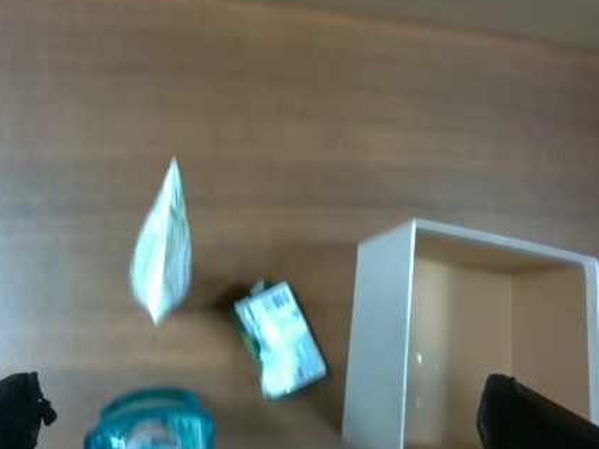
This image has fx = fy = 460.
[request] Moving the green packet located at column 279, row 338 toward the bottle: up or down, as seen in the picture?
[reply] down
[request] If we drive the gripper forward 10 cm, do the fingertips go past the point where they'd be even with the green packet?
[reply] nope
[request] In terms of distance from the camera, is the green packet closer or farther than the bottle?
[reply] farther
